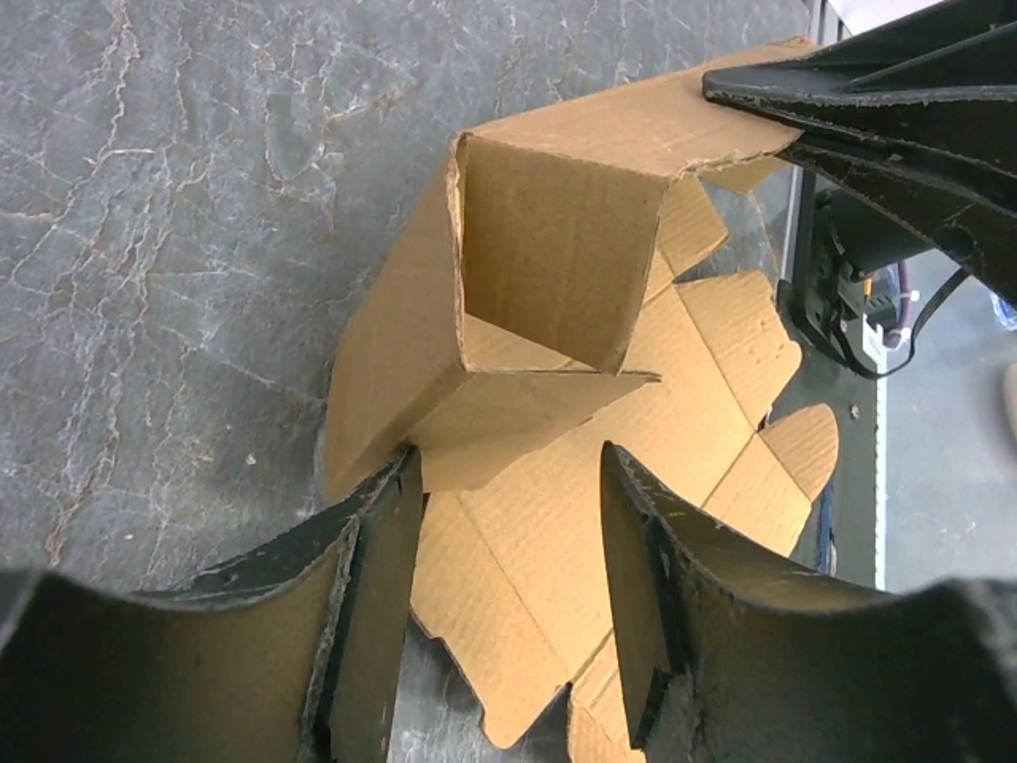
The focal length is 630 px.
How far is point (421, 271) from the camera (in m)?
0.140
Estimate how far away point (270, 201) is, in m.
0.194
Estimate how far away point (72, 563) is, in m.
0.142
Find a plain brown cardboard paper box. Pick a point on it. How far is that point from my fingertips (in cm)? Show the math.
Where the fingertips would meet: pixel (508, 464), depth ≈ 14.9 cm
Plain brown cardboard paper box: pixel (528, 245), depth ≈ 13.6 cm
Forward = object depth − fingertip depth = 13.6 − 14.9 = -1.3 cm
Right of the fingertips ≈ 0.5 cm
Down from the fingertips ≈ -4.9 cm
Straight-line distance = √(forward² + right² + down²) = √((-1.3)² + 0.5² + (-4.9)²) = 5.1 cm
